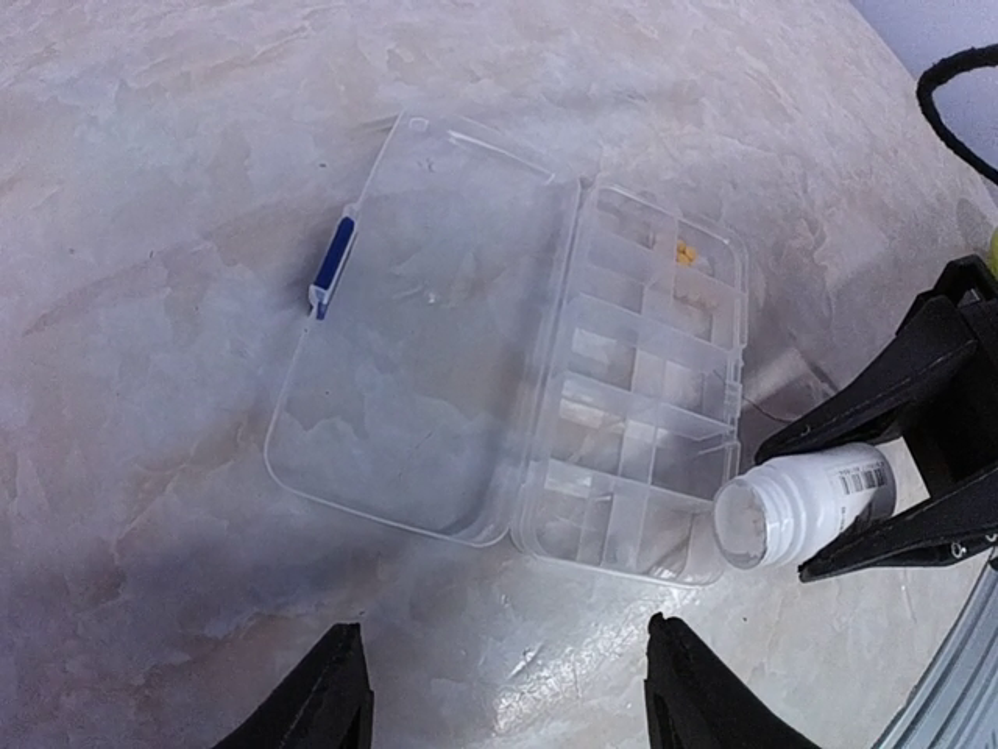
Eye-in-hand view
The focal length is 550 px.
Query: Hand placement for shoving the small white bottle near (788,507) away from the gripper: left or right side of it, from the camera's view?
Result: left
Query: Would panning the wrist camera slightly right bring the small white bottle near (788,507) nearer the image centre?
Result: yes
